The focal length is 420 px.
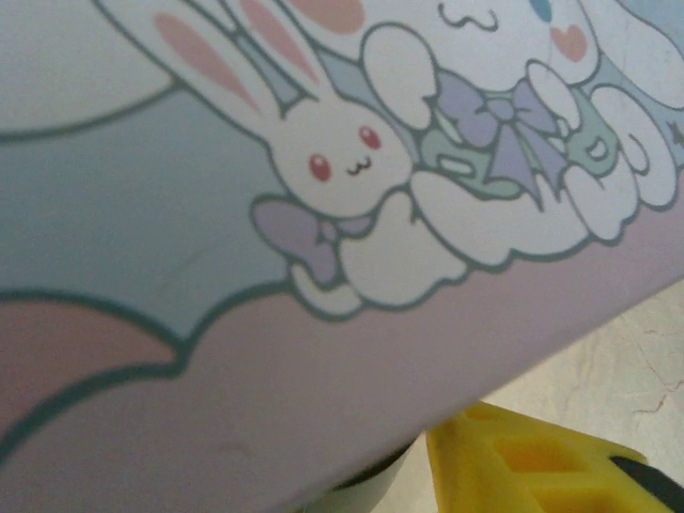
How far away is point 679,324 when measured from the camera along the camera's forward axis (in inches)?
8.26

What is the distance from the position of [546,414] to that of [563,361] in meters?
0.02

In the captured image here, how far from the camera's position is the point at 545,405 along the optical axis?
0.15 meters

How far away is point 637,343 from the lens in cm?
18.7

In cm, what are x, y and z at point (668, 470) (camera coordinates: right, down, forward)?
(13.9, 8.9, 17.4)

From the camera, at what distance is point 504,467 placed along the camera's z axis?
0.201 ft

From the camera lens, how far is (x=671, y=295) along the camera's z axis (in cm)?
21.3

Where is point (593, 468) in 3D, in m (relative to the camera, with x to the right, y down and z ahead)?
(0.038, 0.031, 0.060)

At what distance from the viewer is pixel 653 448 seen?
173 millimetres

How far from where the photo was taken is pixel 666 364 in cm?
19.4

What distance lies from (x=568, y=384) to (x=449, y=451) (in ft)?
0.35

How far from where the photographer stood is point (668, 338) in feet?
0.66

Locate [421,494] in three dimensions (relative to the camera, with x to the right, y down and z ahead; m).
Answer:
(0.024, 0.065, 0.115)

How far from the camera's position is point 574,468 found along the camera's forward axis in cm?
6.2
